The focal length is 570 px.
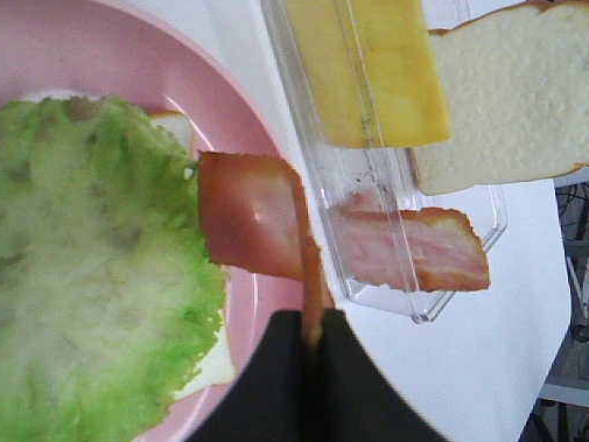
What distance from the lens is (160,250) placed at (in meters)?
0.197

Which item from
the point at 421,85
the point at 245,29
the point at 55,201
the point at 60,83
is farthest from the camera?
the point at 245,29

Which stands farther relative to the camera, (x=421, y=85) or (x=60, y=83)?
(x=421, y=85)

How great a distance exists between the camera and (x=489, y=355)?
1.635 ft

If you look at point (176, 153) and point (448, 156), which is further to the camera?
point (448, 156)

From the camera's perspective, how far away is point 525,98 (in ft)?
1.069

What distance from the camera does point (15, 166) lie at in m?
0.164

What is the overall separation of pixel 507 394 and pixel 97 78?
46.8cm

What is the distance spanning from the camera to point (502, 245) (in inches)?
20.77

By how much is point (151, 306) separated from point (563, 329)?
0.594 m

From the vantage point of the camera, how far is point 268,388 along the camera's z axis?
0.285 ft

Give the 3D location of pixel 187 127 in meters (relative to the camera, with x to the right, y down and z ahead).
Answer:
(-0.040, -0.035, 0.214)

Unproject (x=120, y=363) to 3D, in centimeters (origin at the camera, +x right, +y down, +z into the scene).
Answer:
(-5.6, 4.6, 19.0)

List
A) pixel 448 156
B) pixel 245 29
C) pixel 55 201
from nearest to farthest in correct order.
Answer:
pixel 55 201
pixel 245 29
pixel 448 156

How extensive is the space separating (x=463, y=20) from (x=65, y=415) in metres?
0.302

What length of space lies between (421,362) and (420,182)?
0.125 meters

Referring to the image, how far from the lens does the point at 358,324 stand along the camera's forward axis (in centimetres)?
34.6

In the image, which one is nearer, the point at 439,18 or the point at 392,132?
the point at 392,132

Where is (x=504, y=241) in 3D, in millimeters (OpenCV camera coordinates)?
(194, 19, 533)

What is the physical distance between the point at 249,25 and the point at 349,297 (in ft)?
0.528

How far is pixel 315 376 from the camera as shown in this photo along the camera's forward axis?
0.099 m

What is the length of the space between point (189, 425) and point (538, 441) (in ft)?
9.250

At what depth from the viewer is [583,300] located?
313.7 cm
